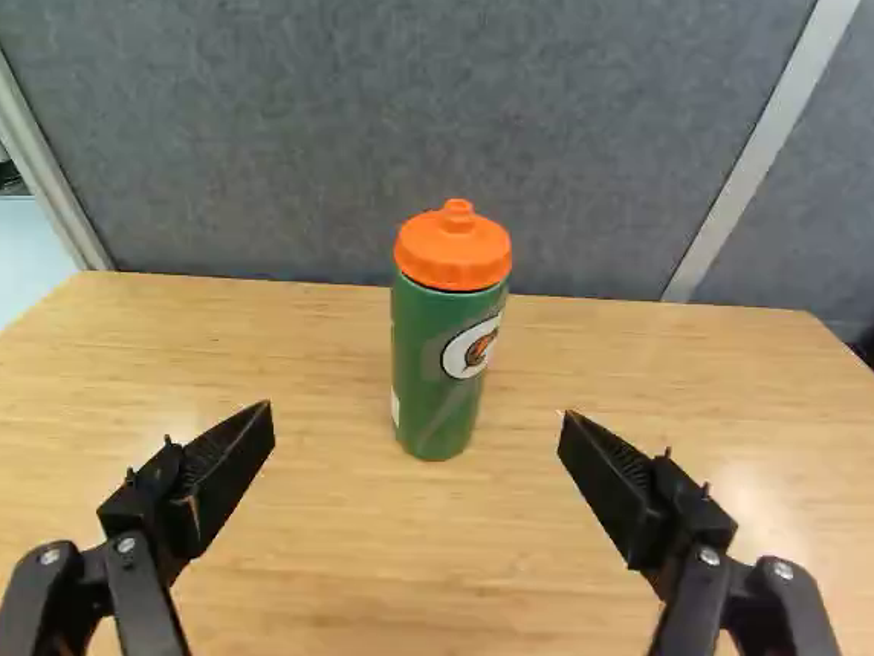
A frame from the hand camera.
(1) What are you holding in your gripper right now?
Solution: I'm not holding anything; my gripper is open and empty.
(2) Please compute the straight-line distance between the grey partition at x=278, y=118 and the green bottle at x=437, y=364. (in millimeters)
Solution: 352 millimetres
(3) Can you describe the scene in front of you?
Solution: I see a light wooden table with a green bottle standing on it, topped with an orange lid and marked with a white round logo. Behind the table is a grey partition with pale metal strips. My two black gripper fingers reach in from the bottom of the view.
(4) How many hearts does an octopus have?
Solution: Three hearts
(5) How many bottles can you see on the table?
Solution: There is one bottle on the table.
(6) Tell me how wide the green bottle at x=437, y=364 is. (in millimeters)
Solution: 69 millimetres
